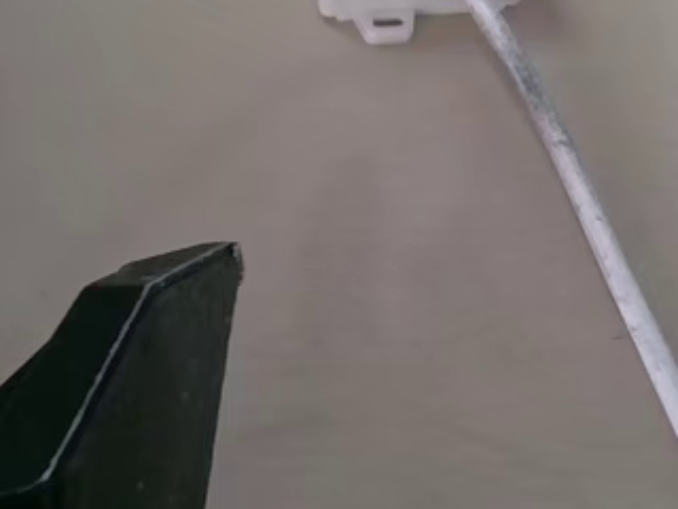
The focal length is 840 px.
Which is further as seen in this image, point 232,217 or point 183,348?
point 232,217

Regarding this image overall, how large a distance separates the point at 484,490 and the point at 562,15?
0.14 m

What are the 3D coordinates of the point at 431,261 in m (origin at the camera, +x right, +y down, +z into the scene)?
(0.021, 0.002, 0.191)

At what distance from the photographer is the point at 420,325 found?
0.18 meters

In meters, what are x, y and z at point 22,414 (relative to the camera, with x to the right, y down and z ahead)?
(-0.023, 0.012, 0.066)

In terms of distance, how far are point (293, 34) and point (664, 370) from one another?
0.409ft

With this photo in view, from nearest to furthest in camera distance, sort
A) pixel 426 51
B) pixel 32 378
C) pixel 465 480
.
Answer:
pixel 32 378, pixel 465 480, pixel 426 51

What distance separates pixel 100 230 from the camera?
0.19 meters

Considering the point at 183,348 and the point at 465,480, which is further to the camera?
the point at 465,480

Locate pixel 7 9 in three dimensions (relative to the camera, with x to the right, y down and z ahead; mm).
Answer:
(-83, -62, 216)

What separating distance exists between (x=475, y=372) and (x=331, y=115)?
0.07 m

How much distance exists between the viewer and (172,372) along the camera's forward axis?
80 millimetres

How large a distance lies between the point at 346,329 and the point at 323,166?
4.2 centimetres

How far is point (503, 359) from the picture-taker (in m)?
0.18

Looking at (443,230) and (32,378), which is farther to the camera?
(443,230)

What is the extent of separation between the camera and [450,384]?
17.7cm

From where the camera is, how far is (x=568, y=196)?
0.20m

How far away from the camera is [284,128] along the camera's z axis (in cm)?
20.5

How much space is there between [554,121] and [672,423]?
0.239ft

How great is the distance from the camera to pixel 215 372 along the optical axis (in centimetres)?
9.6

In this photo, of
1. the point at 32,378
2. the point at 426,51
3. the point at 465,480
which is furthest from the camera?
the point at 426,51

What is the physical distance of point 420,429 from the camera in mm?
172

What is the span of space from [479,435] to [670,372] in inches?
1.62
